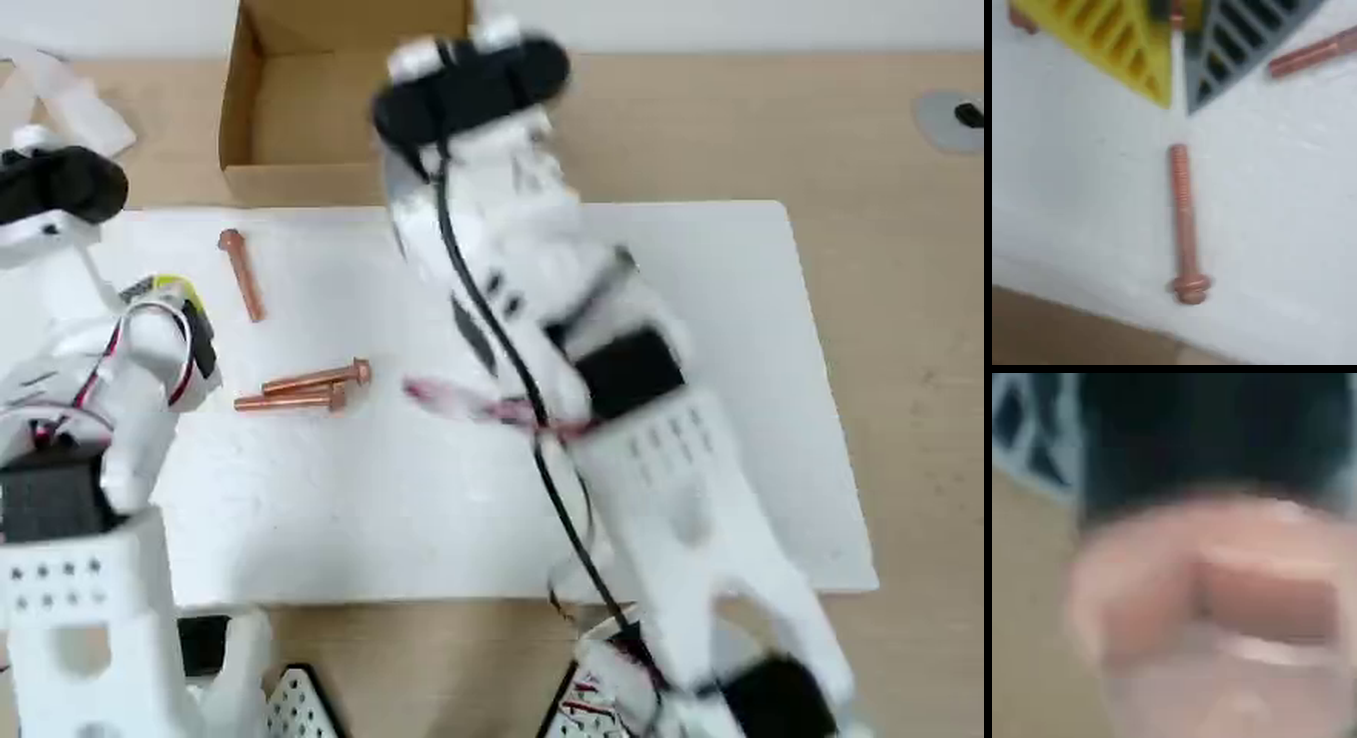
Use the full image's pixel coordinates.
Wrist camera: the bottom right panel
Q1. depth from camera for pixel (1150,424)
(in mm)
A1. Depth: 101mm.

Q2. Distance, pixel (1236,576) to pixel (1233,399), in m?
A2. Approximately 0.022m.

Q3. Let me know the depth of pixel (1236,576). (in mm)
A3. 95mm or so.

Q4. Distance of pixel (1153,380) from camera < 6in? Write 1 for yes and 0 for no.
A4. 1

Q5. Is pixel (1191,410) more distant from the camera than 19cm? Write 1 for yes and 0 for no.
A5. 0

